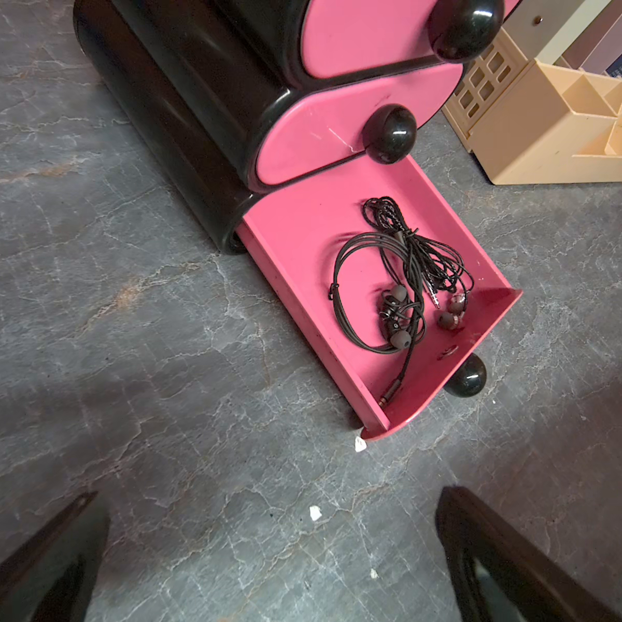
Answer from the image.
What's the tool-frame vertical offset between the gripper's line and the bottom drawer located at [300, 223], in centimetres? Tell me briefly.

A correction of 2.2 centimetres up.

How much does the wrist need to advance for the fingertips to be even with the bottom drawer, in centimetres? Tell me briefly.

About 20.0 centimetres.

Which side would I find the bottom drawer on relative to my fingers, left or right? Answer in a sentence.

I'd say right.

